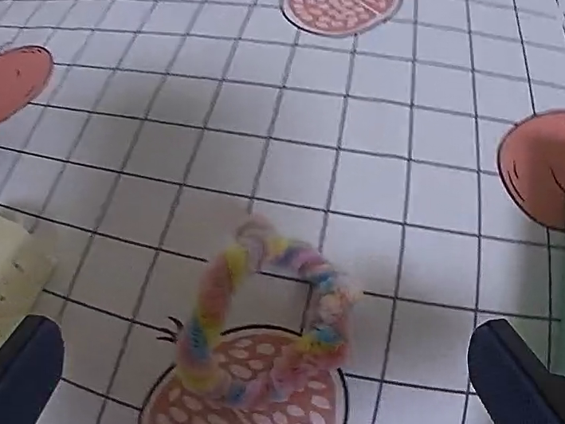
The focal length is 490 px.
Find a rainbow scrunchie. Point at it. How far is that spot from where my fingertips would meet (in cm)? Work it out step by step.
Where the fingertips would meet: at (265, 311), depth ≈ 12.9 cm
Rainbow scrunchie: at (321, 350), depth ≈ 13.8 cm
Forward = object depth − fingertip depth = 13.8 − 12.9 = 0.9 cm
Right of the fingertips ≈ 1.7 cm
Down from the fingertips ≈ 1.5 cm
Straight-line distance = √(forward² + right² + down²) = √(0.9² + 1.7² + 1.5²) = 2.4 cm
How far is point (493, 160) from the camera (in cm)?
18.6
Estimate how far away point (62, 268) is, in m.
0.179
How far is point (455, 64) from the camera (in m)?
0.218
